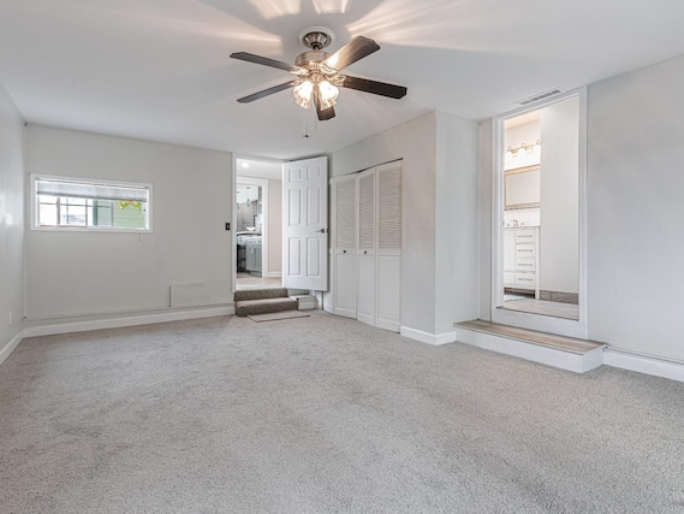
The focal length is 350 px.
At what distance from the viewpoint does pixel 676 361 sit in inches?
109

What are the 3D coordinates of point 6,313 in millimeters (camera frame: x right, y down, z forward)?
(-3187, 536, 3223)

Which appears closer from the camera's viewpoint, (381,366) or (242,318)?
(381,366)

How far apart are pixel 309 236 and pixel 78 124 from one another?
3.24 metres

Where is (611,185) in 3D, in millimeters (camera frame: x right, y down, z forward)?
(2279, -602, 3074)

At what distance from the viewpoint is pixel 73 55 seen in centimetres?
257

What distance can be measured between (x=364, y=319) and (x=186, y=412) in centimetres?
291

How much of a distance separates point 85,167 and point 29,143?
22.7 inches

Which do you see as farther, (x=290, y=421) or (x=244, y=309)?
(x=244, y=309)

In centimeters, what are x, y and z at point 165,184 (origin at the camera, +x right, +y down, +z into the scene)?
(-246, -100, 480)

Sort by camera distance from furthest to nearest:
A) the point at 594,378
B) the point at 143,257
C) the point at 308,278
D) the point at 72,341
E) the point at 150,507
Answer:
the point at 308,278 → the point at 143,257 → the point at 72,341 → the point at 594,378 → the point at 150,507

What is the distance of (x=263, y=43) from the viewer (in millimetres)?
2457

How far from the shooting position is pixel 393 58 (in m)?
2.67

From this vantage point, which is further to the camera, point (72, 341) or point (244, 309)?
point (244, 309)

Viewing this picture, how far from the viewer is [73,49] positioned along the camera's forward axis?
2491mm

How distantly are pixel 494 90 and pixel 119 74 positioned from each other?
10.7 feet

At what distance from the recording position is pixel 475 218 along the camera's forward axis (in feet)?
13.5

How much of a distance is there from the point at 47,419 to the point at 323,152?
177 inches

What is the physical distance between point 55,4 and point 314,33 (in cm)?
153

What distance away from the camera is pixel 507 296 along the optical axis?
528 cm

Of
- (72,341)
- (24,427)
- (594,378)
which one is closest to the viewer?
(24,427)

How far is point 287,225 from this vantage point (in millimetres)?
5833

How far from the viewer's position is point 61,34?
2.31m
